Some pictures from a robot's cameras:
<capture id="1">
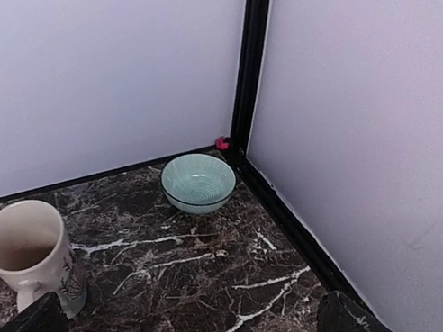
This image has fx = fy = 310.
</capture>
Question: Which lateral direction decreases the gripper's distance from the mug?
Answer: Left

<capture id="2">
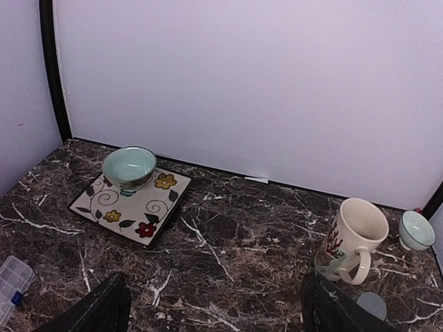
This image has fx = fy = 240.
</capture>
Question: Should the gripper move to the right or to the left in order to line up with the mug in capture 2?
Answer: Right

